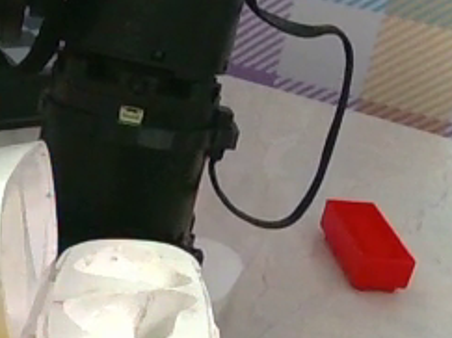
In the actual world, the charging case @ (114, 312) is how far from the small red block @ (365, 244)?
37.9 centimeters
How long is the small red block?
6.7 centimeters
